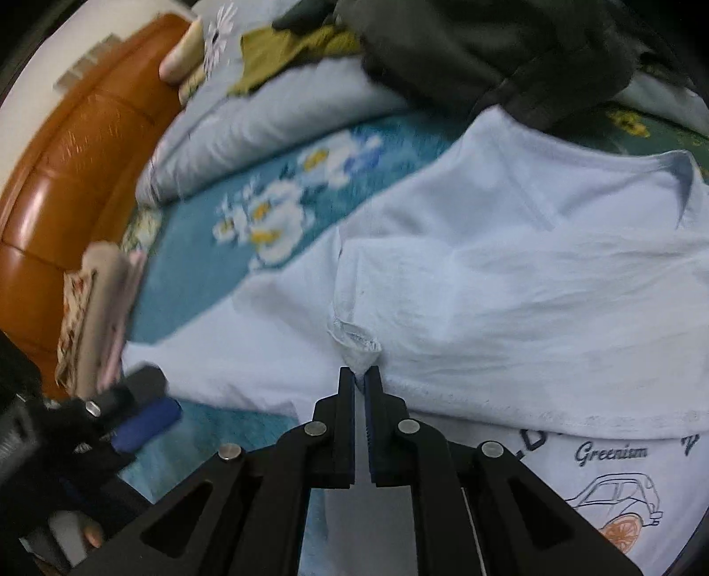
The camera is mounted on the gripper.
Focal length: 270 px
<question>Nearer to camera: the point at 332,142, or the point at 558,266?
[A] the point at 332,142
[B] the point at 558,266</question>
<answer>[B] the point at 558,266</answer>
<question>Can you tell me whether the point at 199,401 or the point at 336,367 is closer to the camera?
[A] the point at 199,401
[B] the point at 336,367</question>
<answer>[B] the point at 336,367</answer>
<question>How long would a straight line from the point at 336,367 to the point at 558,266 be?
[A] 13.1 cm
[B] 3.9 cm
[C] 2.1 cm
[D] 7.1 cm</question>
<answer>[A] 13.1 cm</answer>
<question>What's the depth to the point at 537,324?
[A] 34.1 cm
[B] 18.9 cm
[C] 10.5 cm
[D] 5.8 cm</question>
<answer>[C] 10.5 cm</answer>
